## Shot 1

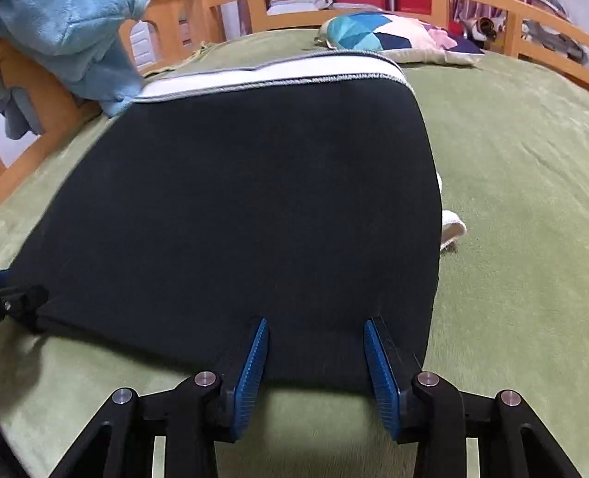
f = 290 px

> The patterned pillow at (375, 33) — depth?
44 cm
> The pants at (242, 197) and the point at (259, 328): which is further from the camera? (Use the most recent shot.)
the pants at (242, 197)
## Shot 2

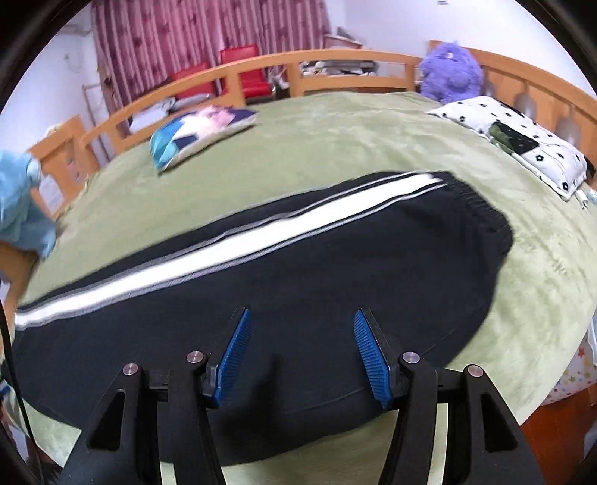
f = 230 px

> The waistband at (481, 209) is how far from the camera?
20 cm
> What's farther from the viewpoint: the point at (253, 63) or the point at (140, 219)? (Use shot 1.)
the point at (253, 63)
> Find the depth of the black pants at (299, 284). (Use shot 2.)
21 cm
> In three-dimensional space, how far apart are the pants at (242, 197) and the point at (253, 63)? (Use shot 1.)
62 cm
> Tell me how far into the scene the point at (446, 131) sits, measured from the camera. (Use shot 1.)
27 cm
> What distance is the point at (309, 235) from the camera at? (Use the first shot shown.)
14 cm
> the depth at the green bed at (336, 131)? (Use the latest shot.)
55 cm
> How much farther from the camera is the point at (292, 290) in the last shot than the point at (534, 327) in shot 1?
9 cm
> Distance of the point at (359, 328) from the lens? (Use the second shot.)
11 cm
